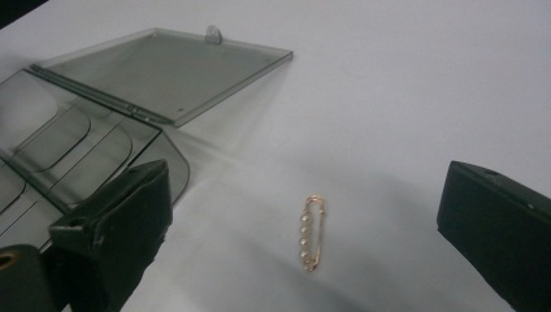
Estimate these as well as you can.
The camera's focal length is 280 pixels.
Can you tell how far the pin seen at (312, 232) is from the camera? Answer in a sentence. Seen from the camera, the pin seen at (312, 232) lies at a depth of 14.3 centimetres.
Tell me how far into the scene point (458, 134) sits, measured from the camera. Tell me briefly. The z-distance from the camera to point (458, 134) is 15.7 centimetres.
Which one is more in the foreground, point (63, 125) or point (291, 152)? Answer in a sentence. Of point (63, 125) and point (291, 152), the lower depth value goes to point (291, 152).
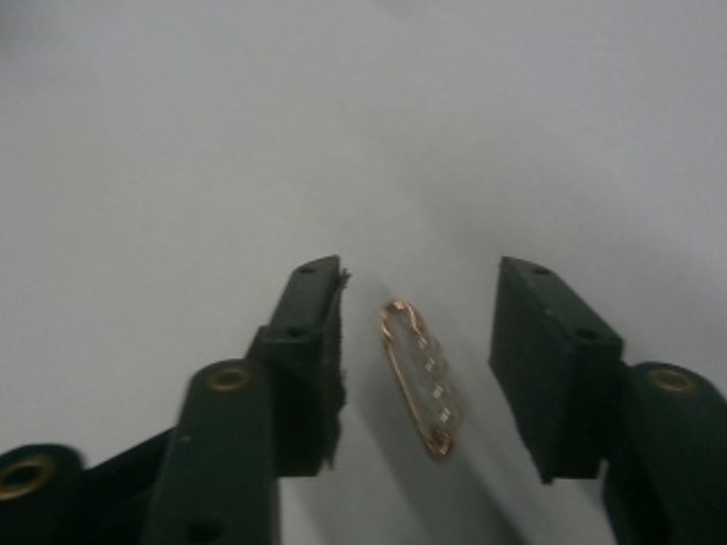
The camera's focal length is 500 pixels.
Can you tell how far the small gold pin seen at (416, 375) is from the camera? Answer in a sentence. Seen from the camera, the small gold pin seen at (416, 375) lies at a depth of 11.7 centimetres.
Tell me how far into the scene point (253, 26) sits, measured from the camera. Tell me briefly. The z-distance from the camera to point (253, 26) is 18.8 centimetres.
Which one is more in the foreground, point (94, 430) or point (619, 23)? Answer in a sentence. Of point (94, 430) and point (619, 23), the lower depth value goes to point (94, 430).
